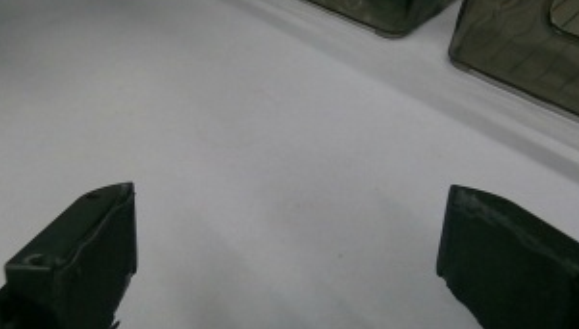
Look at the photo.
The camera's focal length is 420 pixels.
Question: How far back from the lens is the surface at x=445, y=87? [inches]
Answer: 7.8in.

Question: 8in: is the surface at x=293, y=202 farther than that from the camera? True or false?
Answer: False.

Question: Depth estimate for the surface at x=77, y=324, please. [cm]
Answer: 6.3cm.

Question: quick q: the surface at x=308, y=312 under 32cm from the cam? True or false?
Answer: True.

